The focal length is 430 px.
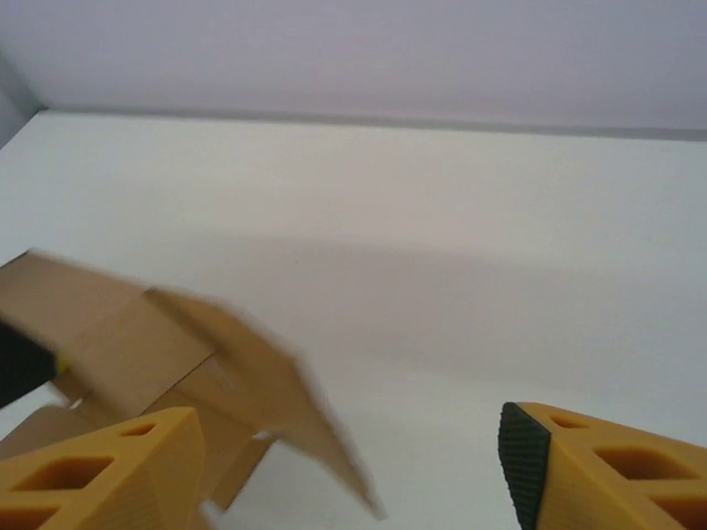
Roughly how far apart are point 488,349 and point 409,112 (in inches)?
13.36

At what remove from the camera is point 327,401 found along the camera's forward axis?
375mm

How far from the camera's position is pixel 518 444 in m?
0.087

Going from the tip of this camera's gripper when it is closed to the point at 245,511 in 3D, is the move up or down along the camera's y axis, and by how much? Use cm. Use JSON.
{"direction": "down", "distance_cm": 15.7}

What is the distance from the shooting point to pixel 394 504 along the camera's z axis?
0.324 meters

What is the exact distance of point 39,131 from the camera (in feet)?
2.213

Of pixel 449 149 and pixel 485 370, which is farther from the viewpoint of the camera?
pixel 449 149

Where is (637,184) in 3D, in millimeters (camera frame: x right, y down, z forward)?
(313, -88, 475)

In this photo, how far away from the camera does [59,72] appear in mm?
657

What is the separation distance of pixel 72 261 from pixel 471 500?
0.493 metres

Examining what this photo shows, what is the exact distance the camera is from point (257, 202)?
0.526 m

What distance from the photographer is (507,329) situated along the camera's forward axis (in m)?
0.394

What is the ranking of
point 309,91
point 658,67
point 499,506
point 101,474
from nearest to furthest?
point 101,474 → point 499,506 → point 658,67 → point 309,91

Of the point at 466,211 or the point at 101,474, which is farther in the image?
the point at 466,211

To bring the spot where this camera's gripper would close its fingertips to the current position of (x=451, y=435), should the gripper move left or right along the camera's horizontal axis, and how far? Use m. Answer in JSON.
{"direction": "right", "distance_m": 0.076}

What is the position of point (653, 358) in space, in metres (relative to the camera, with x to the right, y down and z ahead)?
(0.254, 0.080, 0.364)

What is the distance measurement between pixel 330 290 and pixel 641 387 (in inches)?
11.22

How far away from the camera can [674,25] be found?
422mm

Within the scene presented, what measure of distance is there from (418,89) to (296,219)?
0.228 metres

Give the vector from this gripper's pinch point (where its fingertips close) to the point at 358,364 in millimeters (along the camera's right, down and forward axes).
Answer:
(2, 55, 297)

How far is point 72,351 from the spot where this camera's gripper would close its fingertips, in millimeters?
144

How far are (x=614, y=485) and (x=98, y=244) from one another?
1.884 ft

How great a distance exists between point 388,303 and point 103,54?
55.1 centimetres

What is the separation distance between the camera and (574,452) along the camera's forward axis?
0.227ft

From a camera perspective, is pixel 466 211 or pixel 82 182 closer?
pixel 466 211

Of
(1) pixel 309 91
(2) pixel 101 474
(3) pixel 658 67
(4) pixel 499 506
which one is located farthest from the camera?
(1) pixel 309 91

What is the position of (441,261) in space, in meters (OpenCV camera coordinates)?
(0.088, -0.003, 0.445)
